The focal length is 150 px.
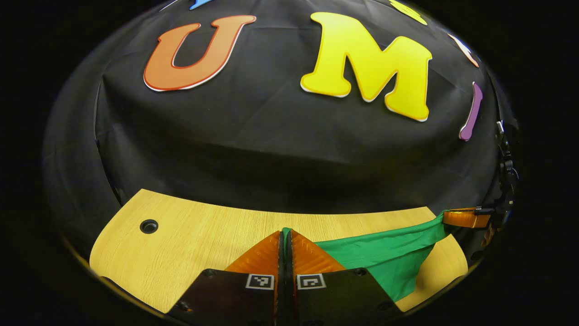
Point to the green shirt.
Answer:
(385,254)

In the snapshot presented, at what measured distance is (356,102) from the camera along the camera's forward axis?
0.237 m

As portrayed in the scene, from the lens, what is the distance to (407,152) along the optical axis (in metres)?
0.311

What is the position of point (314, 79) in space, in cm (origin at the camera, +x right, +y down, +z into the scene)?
(4.3, -16.4, 20.7)

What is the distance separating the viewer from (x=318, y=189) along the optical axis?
0.360 meters

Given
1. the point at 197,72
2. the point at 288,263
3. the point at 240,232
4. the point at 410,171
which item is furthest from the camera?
the point at 410,171

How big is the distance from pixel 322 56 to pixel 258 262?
0.315 m

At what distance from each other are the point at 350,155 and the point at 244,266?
30.9cm

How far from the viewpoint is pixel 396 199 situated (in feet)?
1.268

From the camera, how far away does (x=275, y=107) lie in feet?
0.784

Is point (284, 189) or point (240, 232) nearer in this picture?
point (240, 232)

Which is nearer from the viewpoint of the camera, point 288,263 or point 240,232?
point 288,263

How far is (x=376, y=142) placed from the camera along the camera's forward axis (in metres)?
0.291

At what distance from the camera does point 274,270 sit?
0.074 metres

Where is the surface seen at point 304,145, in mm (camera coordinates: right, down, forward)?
(30, -40, 287)

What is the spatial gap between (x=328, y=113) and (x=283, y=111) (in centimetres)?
8.5

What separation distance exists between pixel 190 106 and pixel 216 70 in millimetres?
93

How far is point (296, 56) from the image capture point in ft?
0.598
